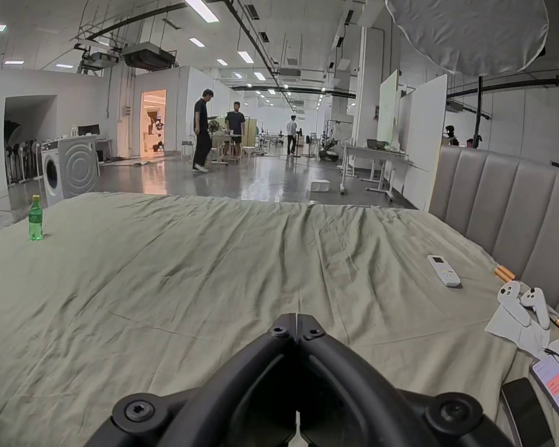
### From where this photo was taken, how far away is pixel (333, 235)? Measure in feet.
Around 2.3 feet.

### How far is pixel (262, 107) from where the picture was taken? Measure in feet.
Approximately 22.9 feet.

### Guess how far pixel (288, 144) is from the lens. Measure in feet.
Depth: 22.6 feet.

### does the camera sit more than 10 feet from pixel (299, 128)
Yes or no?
yes

